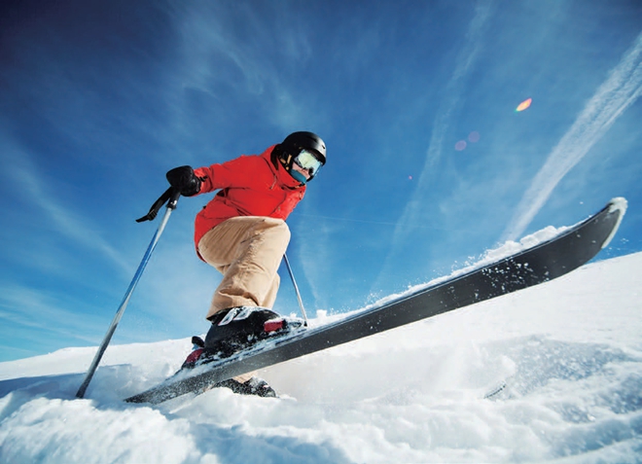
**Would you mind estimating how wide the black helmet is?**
0.26 m

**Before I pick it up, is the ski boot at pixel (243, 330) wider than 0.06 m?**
yes

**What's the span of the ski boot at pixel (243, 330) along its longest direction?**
0.30 m

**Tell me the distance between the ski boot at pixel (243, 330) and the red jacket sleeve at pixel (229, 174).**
0.82 m

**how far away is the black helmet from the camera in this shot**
1.65 m

